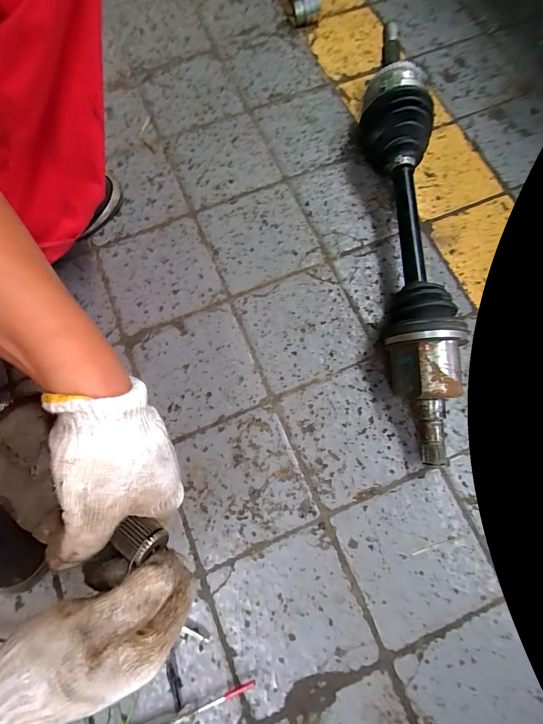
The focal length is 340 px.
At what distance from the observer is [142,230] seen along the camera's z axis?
512mm

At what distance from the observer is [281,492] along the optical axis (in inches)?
16.23

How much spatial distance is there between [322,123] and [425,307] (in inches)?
14.55

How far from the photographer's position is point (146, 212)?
515 mm

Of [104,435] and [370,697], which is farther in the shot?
[370,697]

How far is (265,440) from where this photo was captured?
42.8 cm

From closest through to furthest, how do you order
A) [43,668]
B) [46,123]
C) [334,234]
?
[43,668], [46,123], [334,234]

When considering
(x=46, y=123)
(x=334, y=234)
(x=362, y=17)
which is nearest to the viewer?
(x=46, y=123)

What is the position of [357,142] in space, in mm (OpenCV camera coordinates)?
(129, -328, 517)

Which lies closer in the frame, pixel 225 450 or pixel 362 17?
pixel 225 450

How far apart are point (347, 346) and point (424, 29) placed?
0.601m

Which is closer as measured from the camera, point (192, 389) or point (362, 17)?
point (192, 389)

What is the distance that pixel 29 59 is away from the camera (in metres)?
0.256

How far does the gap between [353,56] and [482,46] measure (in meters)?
0.220

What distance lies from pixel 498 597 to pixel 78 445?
0.461 metres

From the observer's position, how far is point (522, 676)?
36.3 centimetres

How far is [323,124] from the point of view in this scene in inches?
21.72

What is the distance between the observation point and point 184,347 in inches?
18.13

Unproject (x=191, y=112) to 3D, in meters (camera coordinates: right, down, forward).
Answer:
(-0.130, -0.403, 0.558)

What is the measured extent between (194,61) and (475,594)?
0.873 meters

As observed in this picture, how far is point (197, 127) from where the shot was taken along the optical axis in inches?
21.71

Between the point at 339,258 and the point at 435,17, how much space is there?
19.88 inches

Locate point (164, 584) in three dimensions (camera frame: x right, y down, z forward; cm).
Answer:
(-6.6, 13.8, 21.2)
